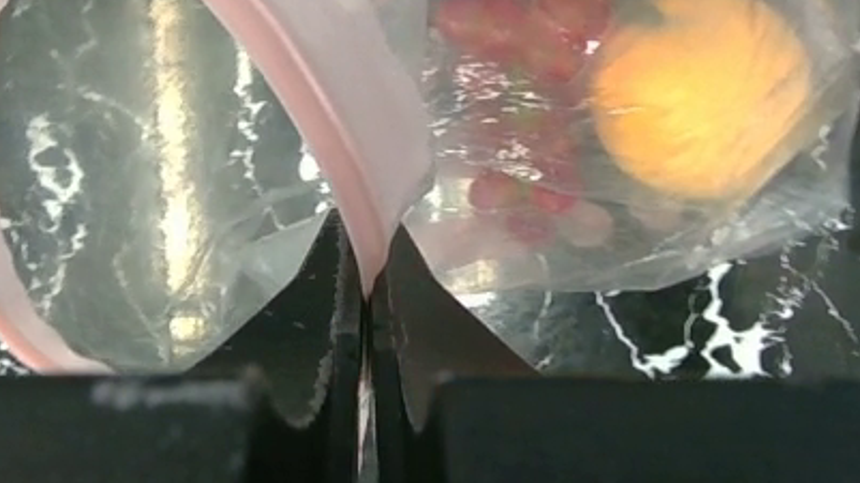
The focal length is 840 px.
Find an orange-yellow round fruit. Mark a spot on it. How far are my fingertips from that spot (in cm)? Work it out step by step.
Where the fingertips would meet: at (365, 228), depth ≈ 14.9 cm
Orange-yellow round fruit: at (702, 82), depth ≈ 35.1 cm
Ahead = object depth − fingertip depth = 35.1 − 14.9 = 20.2 cm
Right of the fingertips ≈ 13.9 cm
Down from the fingertips ≈ -3.4 cm
Total distance = √(ahead² + right² + down²) = √(20.2² + 13.9² + (-3.4)²) = 24.8 cm
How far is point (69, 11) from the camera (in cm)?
38.0
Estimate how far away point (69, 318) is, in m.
0.417
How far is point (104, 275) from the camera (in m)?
0.410
